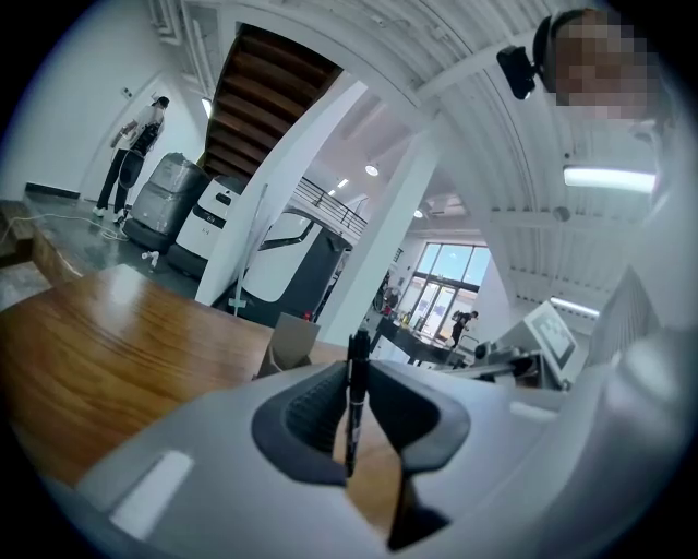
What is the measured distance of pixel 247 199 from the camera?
0.871 meters

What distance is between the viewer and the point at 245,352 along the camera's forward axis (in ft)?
1.104

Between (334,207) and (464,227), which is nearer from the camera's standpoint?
(464,227)

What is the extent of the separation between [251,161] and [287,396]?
2.936 metres

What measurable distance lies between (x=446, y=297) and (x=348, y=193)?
6165 mm

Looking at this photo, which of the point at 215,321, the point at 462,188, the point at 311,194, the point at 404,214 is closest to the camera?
the point at 215,321

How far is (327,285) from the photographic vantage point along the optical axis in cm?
145.9

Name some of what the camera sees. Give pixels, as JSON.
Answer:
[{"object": "pen", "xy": [354, 403]}]

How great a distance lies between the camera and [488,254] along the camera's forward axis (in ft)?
17.233

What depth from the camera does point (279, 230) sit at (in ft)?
4.162

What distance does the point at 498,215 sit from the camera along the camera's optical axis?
1810 millimetres

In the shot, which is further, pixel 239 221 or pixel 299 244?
pixel 299 244

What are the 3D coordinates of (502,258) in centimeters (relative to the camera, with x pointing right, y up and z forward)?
(296.4, 40.6, 255.5)

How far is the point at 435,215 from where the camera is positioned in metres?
6.748

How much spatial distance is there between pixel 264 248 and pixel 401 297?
7.323 metres

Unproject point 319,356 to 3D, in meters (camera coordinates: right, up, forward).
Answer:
(-0.106, -0.254, 0.504)

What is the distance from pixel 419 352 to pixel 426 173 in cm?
143.1

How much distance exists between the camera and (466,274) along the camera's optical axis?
5768 mm
